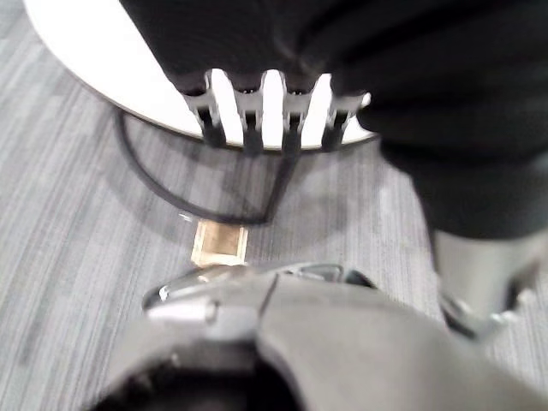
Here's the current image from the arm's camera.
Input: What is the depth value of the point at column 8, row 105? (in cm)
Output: 63.7 cm
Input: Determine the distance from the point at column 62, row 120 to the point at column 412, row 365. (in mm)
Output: 858 mm
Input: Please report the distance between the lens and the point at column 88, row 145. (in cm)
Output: 63.0 cm
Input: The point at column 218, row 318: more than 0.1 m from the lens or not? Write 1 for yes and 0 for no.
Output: 1
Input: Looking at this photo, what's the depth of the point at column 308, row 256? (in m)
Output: 0.636 m
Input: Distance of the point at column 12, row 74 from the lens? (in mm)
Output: 675 mm
